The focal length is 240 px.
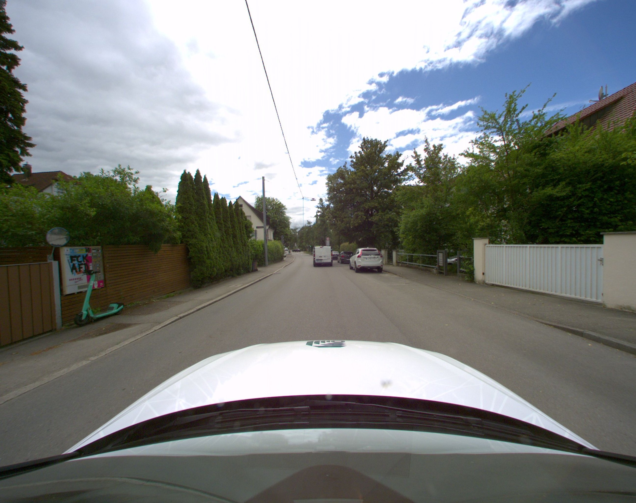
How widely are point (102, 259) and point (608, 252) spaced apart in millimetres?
11993

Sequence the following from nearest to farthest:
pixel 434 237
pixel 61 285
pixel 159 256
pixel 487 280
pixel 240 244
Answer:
pixel 61 285 → pixel 159 256 → pixel 487 280 → pixel 434 237 → pixel 240 244

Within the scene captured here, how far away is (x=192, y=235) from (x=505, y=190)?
14.5 metres

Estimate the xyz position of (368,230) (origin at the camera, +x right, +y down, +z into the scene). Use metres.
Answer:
(5.39, -2.24, 27.77)

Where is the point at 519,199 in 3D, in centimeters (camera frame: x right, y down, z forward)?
(871, -219, 1051)

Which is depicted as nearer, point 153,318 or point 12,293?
point 12,293

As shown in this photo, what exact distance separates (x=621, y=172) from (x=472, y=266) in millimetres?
7001

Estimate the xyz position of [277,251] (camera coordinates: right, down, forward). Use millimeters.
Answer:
(-6050, 233, 31778)

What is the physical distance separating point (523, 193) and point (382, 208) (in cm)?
1829

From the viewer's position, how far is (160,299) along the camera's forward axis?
788cm

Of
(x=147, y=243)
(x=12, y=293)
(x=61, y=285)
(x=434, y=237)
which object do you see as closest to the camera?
(x=12, y=293)

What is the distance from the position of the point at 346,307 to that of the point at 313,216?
151 ft

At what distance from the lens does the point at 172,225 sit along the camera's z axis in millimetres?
7812

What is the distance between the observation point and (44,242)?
560 centimetres

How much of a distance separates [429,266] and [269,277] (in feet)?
33.6

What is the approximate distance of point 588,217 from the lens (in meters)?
10.1

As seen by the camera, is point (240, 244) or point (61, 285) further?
point (240, 244)

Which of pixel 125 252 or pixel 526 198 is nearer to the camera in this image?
pixel 125 252

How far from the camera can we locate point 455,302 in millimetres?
6653

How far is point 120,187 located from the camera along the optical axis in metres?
6.32

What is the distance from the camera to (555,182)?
996 cm

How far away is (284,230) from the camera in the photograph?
60452mm

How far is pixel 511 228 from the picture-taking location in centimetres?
1016
